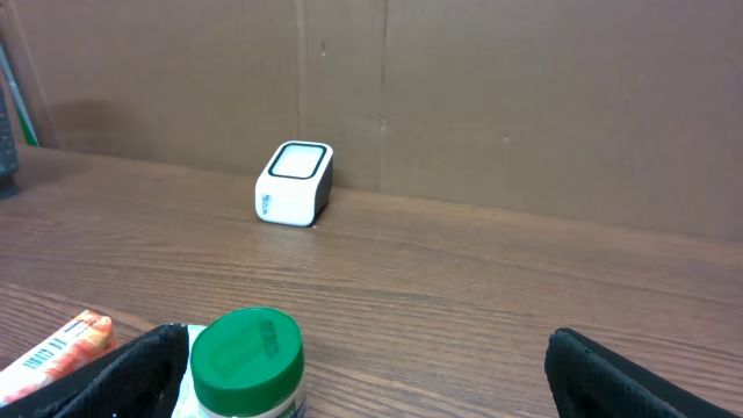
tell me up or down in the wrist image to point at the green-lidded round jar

down

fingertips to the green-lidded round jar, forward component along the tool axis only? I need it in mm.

95 mm

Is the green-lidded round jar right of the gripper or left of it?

left

